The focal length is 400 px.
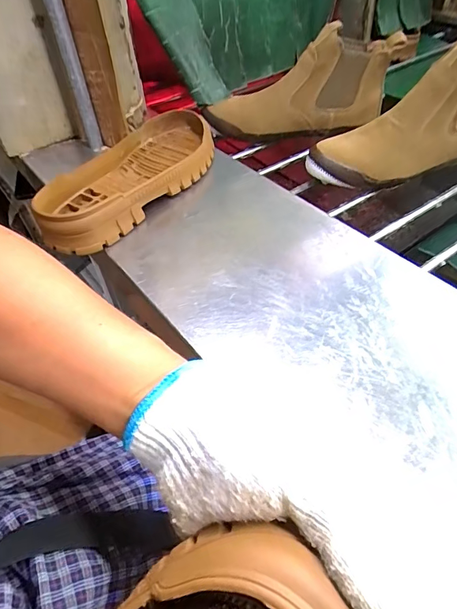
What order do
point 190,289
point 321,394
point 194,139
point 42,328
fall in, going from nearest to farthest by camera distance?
1. point 42,328
2. point 321,394
3. point 190,289
4. point 194,139

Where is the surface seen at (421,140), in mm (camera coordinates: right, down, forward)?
(259, -220, 542)

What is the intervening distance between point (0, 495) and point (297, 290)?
340mm

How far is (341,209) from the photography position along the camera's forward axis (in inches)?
21.58

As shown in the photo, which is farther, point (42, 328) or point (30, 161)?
point (30, 161)

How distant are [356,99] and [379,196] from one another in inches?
12.81

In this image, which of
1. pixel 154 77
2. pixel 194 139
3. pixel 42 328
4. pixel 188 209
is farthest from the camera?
pixel 154 77

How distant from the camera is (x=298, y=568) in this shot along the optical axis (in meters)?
0.15

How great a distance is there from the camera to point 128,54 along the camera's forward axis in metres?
0.60

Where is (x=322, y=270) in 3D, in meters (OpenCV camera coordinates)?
(0.096, -0.035, 0.414)

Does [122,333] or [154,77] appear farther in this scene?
[154,77]

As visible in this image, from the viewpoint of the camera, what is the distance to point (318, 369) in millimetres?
335

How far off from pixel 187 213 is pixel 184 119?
19.7cm

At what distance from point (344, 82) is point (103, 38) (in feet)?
1.14

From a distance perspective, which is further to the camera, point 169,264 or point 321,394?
point 169,264

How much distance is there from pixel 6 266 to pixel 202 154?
1.228 feet

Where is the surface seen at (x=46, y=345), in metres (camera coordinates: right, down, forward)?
(-0.104, 0.023, 0.231)

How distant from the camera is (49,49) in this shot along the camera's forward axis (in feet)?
1.84

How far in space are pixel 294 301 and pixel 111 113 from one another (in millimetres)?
404

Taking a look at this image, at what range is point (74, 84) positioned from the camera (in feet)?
1.86

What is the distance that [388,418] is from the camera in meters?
0.30

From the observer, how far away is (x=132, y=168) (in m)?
0.56

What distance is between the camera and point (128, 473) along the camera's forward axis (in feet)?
1.35
